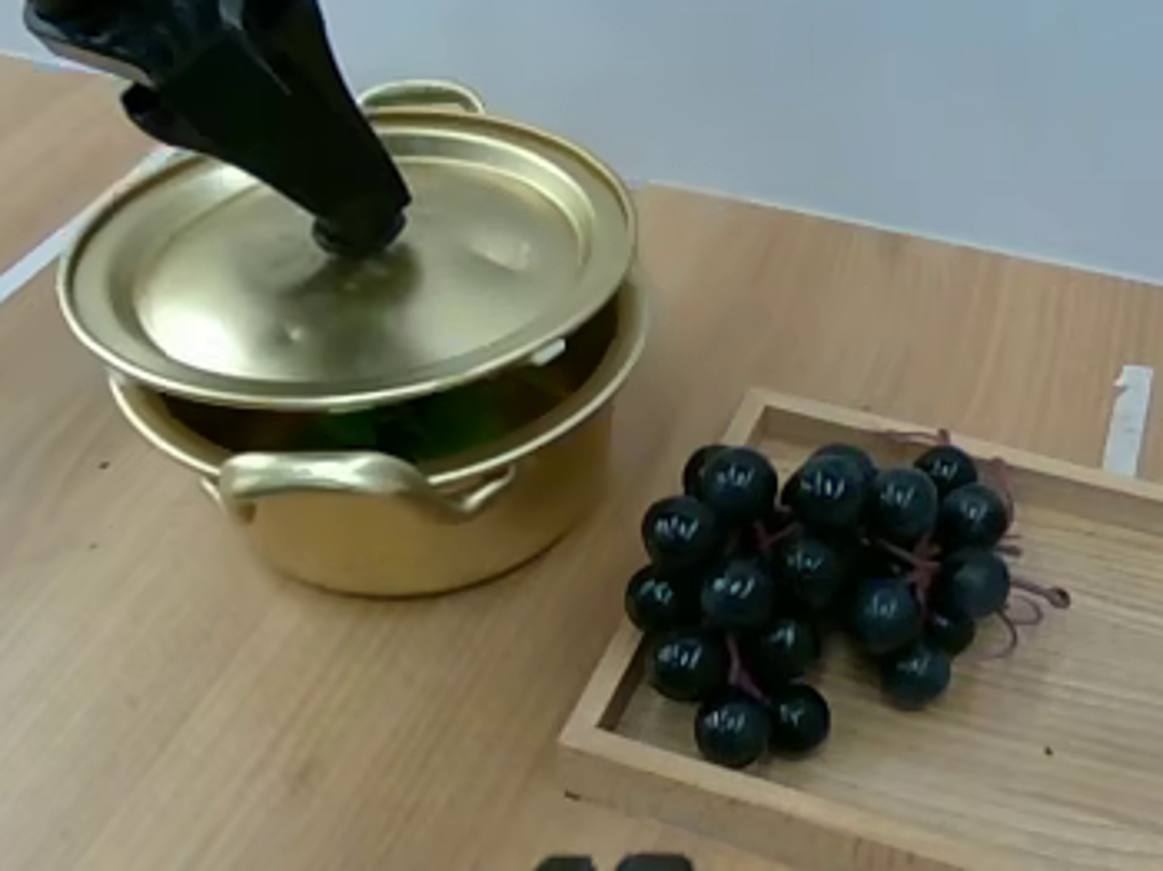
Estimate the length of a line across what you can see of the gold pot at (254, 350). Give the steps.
Physical size: about 15.0 cm
Edge pixels: (140, 435), (633, 263)
Size in the image = sqrt((633 - 140)^2 + (435 - 263)^2) = 522 px
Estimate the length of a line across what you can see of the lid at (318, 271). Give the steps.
Physical size: about 16.7 cm
Edge pixels: (79, 331), (627, 194)
Size in the image = sqrt((627 - 79)^2 + (331 - 194)^2) = 565 px
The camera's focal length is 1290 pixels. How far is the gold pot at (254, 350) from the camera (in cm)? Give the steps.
Distance from the camera = focal length * physical size / size in the image = 1290 * 15.0 / 522 = 37.1 cm
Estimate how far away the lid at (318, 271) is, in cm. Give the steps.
Distance from the camera = focal length * physical size / size in the image = 1290 * 16.7 / 565 = 38.1 cm
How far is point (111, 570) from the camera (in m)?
0.421
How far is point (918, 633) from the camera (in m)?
0.369
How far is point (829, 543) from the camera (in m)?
0.352
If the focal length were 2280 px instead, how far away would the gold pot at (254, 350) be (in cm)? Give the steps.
Distance from the camera = focal length * physical size / size in the image = 2280 * 15.0 / 522 = 65.5 cm
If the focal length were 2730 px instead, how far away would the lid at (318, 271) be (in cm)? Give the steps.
Distance from the camera = focal length * physical size / size in the image = 2730 * 16.7 / 565 = 80.7 cm
